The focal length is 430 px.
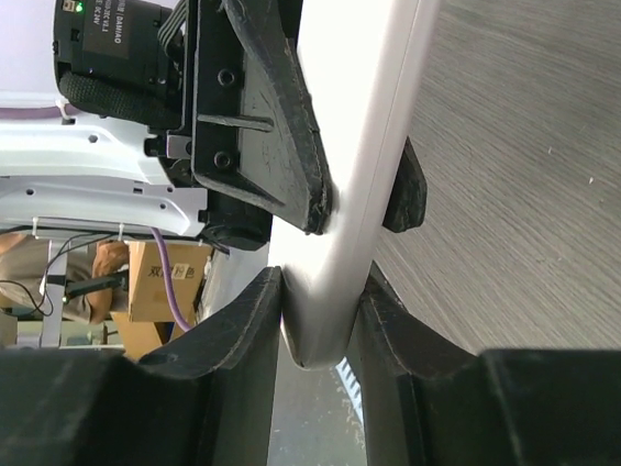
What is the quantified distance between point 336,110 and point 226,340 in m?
0.058

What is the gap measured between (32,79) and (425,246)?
0.580 m

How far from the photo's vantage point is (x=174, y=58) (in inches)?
8.69

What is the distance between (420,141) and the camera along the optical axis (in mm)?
376

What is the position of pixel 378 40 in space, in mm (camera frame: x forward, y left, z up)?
(87, -14, 40)

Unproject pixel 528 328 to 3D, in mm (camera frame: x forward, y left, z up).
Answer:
(270, -139, -61)

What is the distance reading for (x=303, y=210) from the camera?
0.349 ft

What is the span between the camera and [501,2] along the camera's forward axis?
306 mm

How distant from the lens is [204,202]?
0.435 metres

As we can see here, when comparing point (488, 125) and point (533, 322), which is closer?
point (533, 322)

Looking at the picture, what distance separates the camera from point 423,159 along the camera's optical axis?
0.372m

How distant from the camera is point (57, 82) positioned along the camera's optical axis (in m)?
0.218

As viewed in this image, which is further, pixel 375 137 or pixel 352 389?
pixel 352 389

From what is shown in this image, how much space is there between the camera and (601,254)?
232 millimetres

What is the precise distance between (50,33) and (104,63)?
475mm

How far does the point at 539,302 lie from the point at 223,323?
0.777ft

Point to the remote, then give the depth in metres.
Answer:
[354,158], 0.097 metres

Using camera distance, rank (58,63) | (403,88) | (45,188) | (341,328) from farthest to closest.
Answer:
(45,188), (58,63), (341,328), (403,88)
